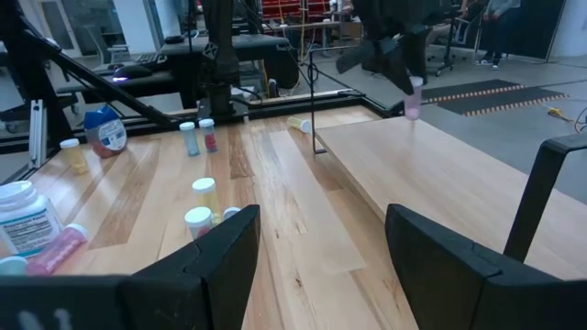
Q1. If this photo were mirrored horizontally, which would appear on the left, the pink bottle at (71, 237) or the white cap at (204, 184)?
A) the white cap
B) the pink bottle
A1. A)

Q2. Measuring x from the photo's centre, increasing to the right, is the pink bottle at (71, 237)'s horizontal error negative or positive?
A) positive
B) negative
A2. B)

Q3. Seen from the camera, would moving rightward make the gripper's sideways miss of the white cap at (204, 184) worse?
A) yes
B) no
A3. A)

